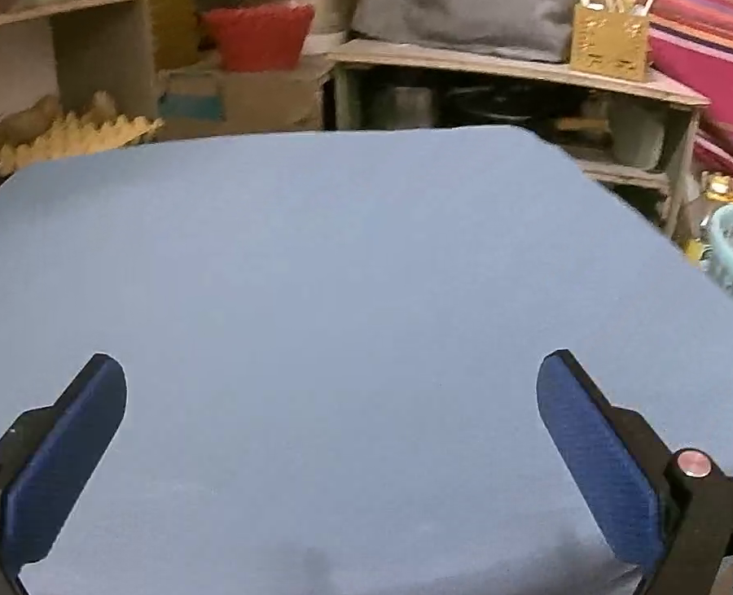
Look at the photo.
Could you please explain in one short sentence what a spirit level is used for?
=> A spirit level is used to check whether a surface is perfectly horizontal or vertical.
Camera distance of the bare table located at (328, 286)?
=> Measured from the camera, the bare table located at (328, 286) is 36.6 cm away.
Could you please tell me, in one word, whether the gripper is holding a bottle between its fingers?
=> No
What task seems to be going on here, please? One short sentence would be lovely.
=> No clear task is under way, as the gripper is simply held over an empty blue surface.
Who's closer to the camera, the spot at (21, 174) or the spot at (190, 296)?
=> Looking at the spot at (21, 174) and the spot at (190, 296), the camera sits closer to the spot at (190, 296).
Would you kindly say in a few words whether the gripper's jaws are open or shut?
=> Wide open
